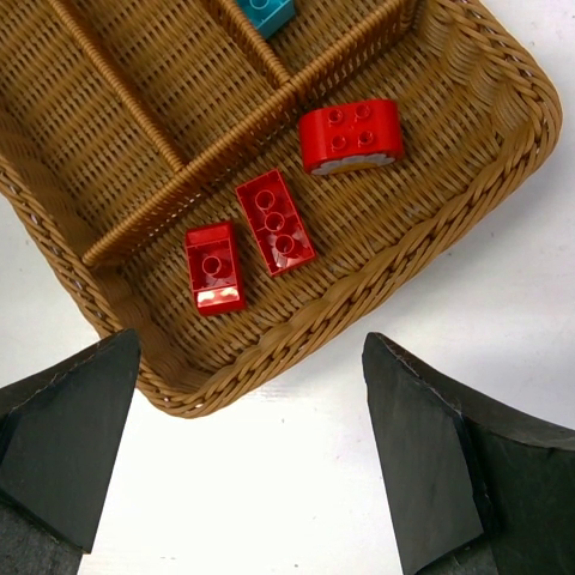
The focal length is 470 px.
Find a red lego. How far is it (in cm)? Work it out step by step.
Location: (350, 137)
Edges: (301, 145), (399, 129)
Apparent size = √((399 - 301)² + (145 - 129)²) = 99 px
Physical size ≈ 6.0 cm
Depth = focal length · physical size / apparent size = 470 · 6.0 / 99 = 28.5 cm
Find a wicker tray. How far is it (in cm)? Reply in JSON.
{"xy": [138, 113], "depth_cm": 29.3}
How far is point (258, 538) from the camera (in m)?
0.34
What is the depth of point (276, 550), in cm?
33.8
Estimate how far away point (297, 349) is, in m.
0.28
